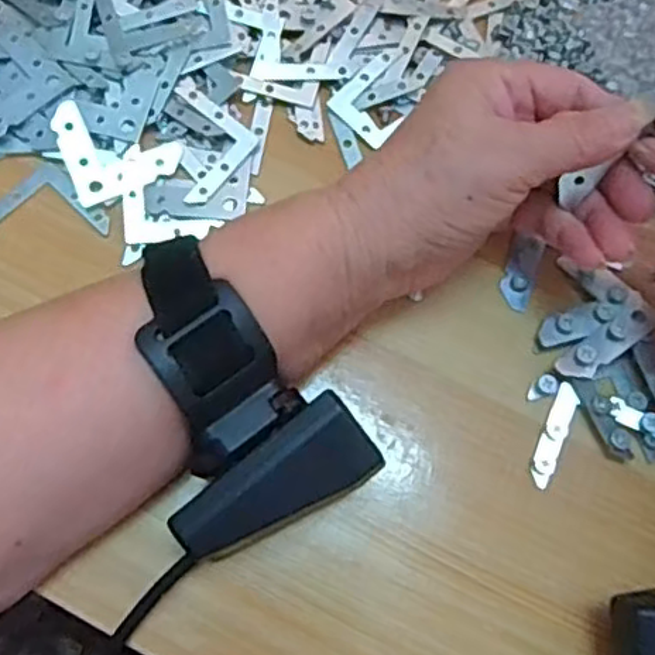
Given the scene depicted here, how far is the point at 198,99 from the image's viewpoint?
0.337m

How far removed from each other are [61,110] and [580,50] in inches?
9.25

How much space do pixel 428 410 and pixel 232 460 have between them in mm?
87

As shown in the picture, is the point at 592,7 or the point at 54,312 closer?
the point at 54,312

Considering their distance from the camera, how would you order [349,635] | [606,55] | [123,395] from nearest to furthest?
1. [123,395]
2. [349,635]
3. [606,55]

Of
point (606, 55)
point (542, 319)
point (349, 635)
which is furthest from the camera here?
point (606, 55)

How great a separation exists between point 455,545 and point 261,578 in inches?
2.82

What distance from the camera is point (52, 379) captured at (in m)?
0.243

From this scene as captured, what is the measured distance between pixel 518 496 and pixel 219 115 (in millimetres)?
195

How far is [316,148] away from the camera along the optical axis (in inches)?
13.55

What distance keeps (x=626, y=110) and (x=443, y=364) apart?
0.383ft

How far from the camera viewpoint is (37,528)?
0.831 ft

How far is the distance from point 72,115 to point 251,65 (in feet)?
0.266

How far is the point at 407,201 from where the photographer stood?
0.266 meters

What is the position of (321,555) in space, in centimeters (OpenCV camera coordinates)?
(-0.3, 8.2, 30.0)

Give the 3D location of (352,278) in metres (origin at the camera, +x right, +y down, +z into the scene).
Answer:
(0.008, -0.017, 0.271)

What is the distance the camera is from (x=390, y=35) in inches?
14.09

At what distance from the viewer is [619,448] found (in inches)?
12.28

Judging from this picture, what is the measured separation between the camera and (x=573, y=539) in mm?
306

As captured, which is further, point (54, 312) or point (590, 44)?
point (590, 44)

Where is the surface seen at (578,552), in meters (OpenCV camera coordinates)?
(0.091, 0.081, 0.305)

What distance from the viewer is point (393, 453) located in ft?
1.019

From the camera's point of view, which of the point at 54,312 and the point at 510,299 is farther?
the point at 510,299
